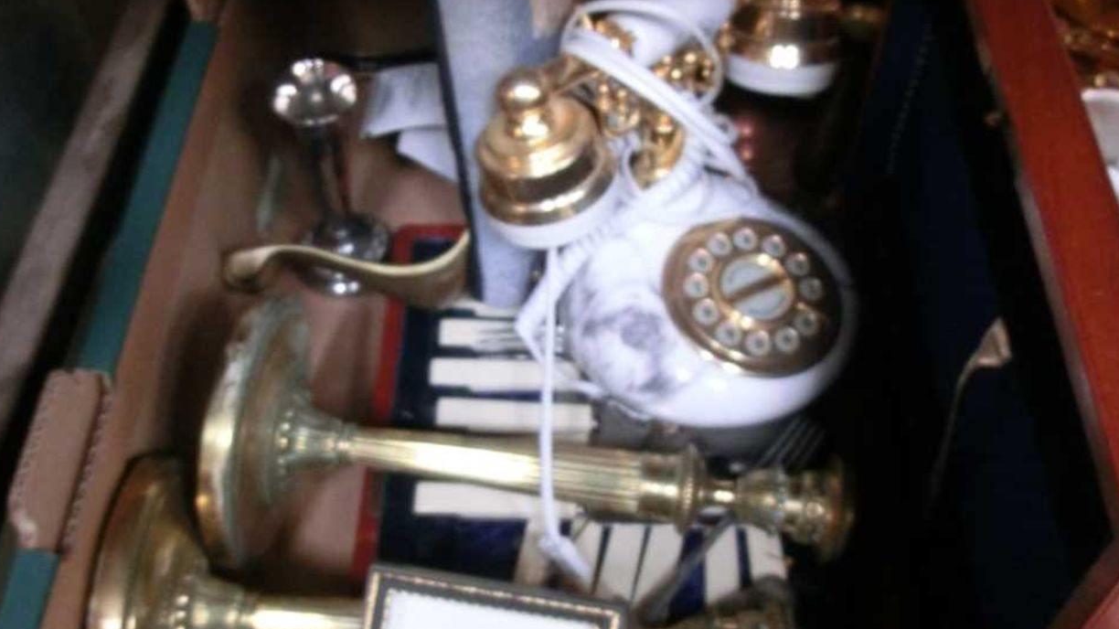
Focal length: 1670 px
Question: I need the actual distance from the surface at (463, 611) to the brass candlestick at (208, 609), not the on-screen one.
Answer: 0.091 metres.

Question: Work out how far the chrome candlestick at (326, 160) is from the camera's viewpoint.
Answer: 0.730 metres.

Question: Is it more than 0.3 metres from the camera to the surface at (485, 27)?
Answer: Yes.

Question: Where along the depth axis is the gold rotary dial at (752, 295), counting from the camera?
Answer: 0.602 metres.

